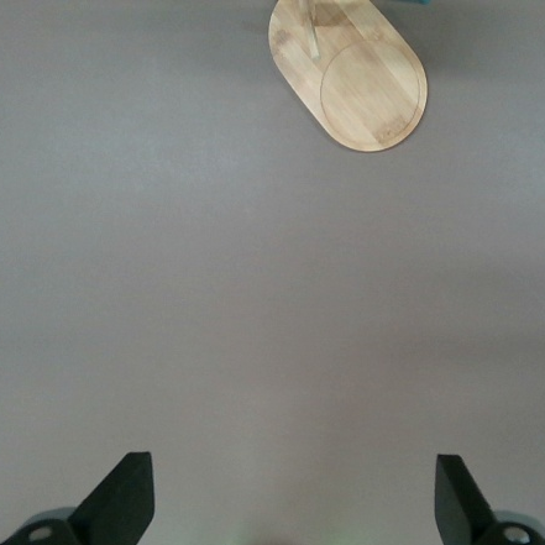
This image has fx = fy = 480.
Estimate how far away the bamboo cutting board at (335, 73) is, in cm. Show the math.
True size: about 13.4 cm
Endpoints: (303, 100), (392, 29)
Size in pixels = sqrt((392 - 303)^2 + (100 - 29)^2) = 114 px
Depth = focal length * true size / size in pixels = 480 * 13.4 / 114 = 56.4 cm
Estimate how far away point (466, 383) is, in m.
0.66
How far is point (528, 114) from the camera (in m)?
0.59
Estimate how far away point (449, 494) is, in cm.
13.2
